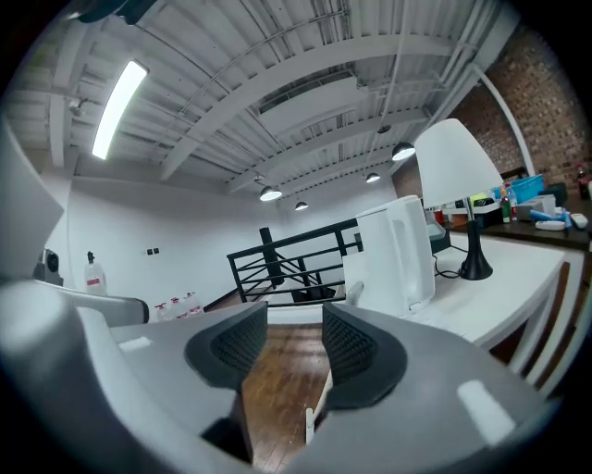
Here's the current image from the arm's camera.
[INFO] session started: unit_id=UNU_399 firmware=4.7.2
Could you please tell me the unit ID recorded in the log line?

The unit ID is UNU_399.

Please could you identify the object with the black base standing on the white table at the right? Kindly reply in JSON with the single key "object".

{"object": "table lamp"}

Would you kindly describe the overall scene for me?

This is a wide-angle view of an indoor room with a white beamed ceiling, a brick wall on the right and a wooden floor. Two dark gripper fingers are in the foreground, with a black railing beyond them. To the right, a white table holds a lamp and a white appliance-like object, and more items are gathered on a surface behind it.

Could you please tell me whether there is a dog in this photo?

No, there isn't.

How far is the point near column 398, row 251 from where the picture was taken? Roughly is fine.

0.2 m

